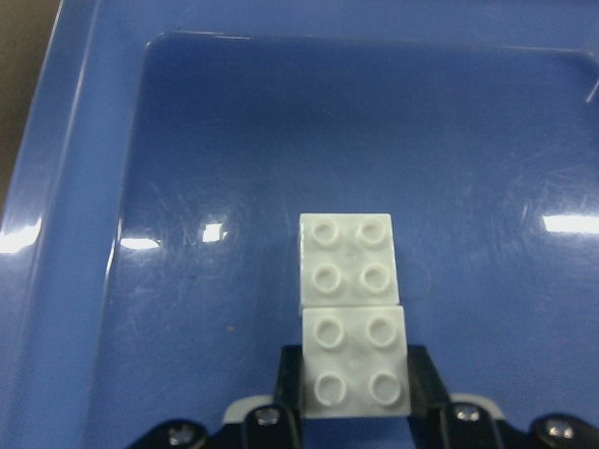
the block at pixel [353, 344] fingertip range: 2 cm
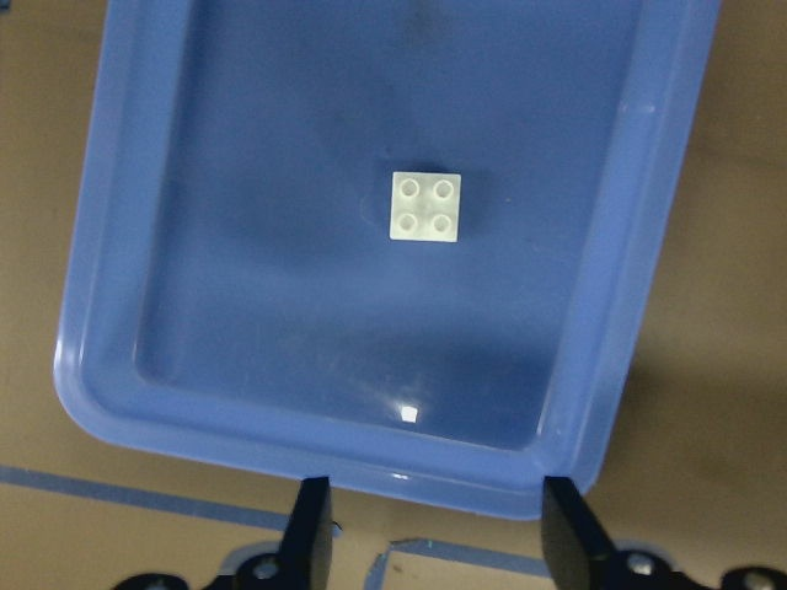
the white block at pixel [424, 197] fingertip range: 15 cm
